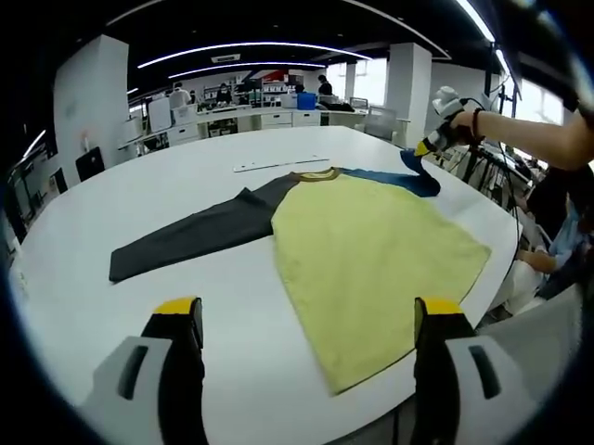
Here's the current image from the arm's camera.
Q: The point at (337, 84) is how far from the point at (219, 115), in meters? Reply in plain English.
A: Looks like 5.3 m.
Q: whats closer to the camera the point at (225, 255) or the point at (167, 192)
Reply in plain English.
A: The point at (225, 255) is closest.
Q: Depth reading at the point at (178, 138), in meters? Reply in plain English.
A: Roughly 1.7 m.
